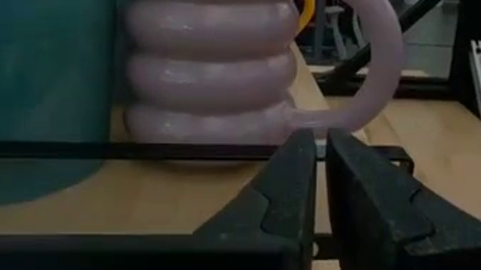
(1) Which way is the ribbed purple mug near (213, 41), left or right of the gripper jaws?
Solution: The lateral correction needed for the ribbed purple mug near (213, 41) is to the left.
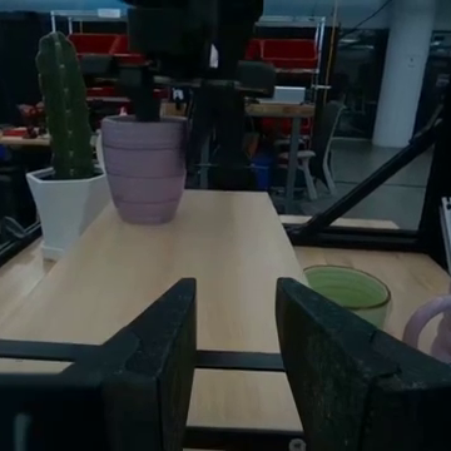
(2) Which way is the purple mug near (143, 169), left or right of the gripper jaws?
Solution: The lateral correction needed for the purple mug near (143, 169) is to the left.
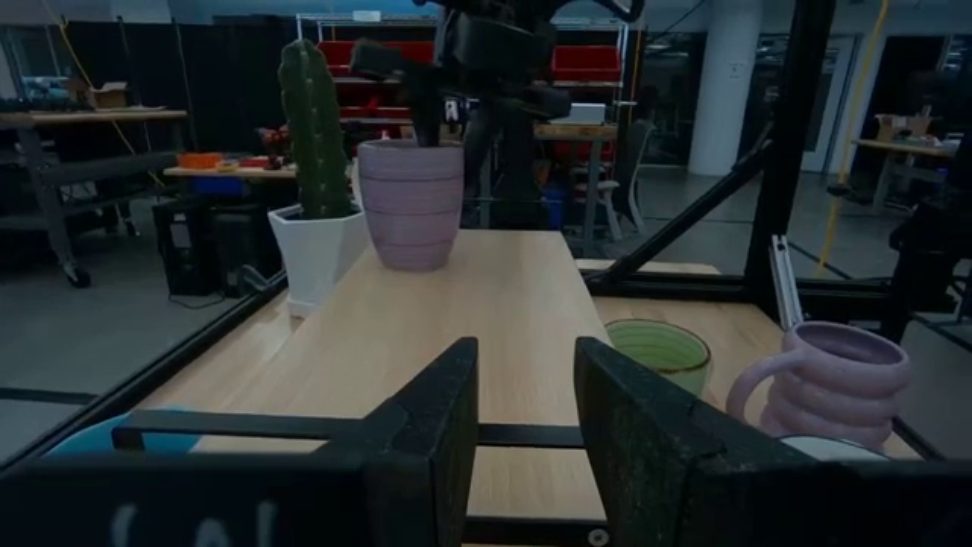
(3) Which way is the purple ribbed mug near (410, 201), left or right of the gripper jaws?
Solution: The lateral correction needed for the purple ribbed mug near (410, 201) is to the left.
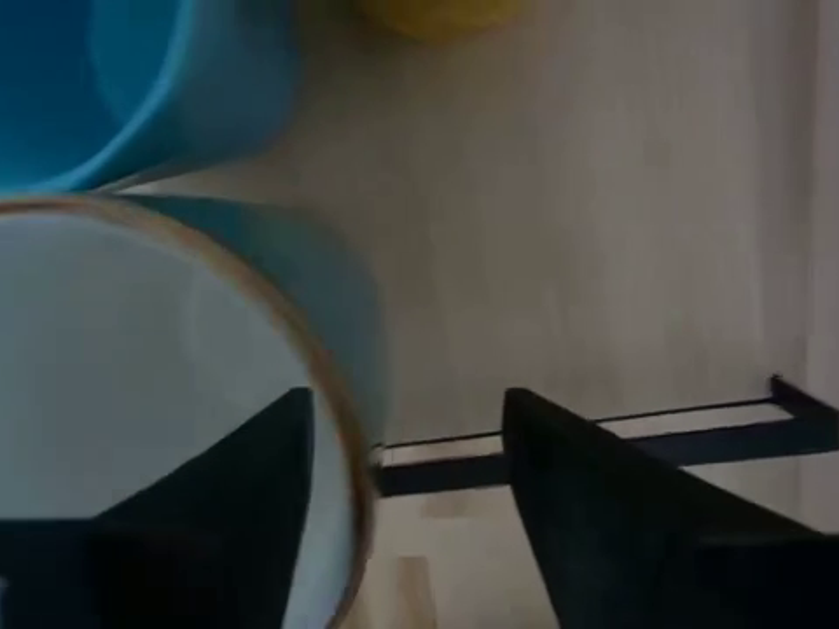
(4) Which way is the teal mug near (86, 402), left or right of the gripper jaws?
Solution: The lateral correction needed for the teal mug near (86, 402) is to the left.
